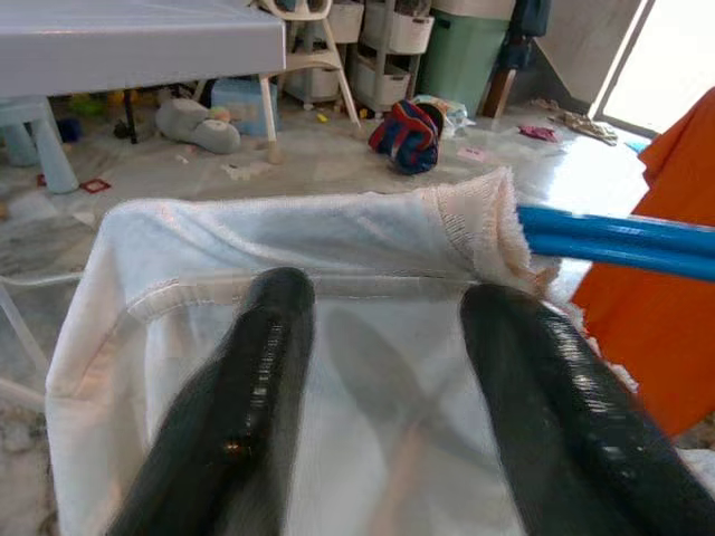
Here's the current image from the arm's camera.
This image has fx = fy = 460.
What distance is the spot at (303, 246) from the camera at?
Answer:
~11.2 centimeters
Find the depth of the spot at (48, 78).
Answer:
~33.3 centimeters
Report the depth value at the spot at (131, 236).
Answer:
~13.2 centimeters
